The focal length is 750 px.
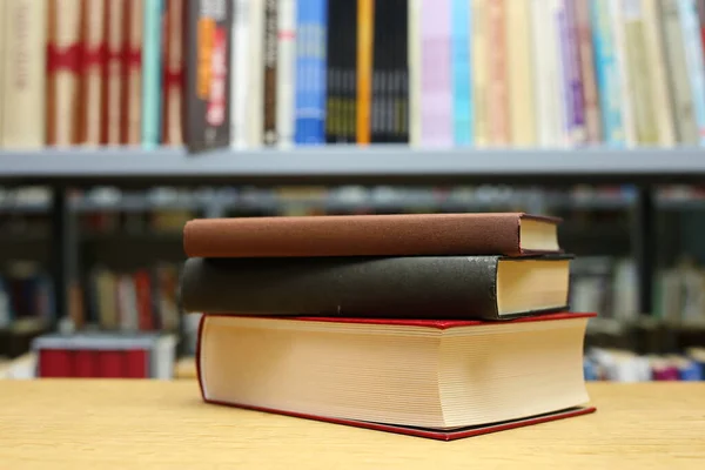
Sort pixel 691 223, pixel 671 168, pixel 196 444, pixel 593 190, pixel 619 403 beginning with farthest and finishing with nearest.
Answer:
pixel 691 223 > pixel 593 190 > pixel 671 168 > pixel 619 403 > pixel 196 444

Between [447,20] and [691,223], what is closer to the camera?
[447,20]

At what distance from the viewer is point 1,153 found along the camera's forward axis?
950mm

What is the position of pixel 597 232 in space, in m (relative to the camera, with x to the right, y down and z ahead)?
(1.32, -0.02, 4.03)

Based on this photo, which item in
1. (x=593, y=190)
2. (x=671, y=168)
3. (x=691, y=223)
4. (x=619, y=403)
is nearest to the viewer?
(x=619, y=403)

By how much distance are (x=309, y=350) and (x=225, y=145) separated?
1.61 feet

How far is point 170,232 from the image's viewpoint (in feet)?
13.3

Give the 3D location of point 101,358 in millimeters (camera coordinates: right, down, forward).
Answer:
(-343, 169, 1021)

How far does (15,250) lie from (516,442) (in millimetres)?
4435

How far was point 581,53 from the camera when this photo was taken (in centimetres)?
99

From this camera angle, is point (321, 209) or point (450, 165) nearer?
point (450, 165)

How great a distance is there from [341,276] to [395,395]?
0.09 m

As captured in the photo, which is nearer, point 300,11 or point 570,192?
point 300,11

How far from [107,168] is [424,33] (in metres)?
0.45

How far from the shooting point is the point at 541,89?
3.19ft

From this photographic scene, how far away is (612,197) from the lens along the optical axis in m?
3.11

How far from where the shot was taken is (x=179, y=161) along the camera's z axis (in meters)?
0.94

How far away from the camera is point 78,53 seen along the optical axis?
39.8 inches

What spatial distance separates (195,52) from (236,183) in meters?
0.27

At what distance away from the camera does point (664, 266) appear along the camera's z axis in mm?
3951

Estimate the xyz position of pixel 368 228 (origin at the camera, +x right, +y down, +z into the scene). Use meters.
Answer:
(0.01, 0.00, 0.49)

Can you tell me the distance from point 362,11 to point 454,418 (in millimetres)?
686

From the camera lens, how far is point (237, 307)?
55 centimetres
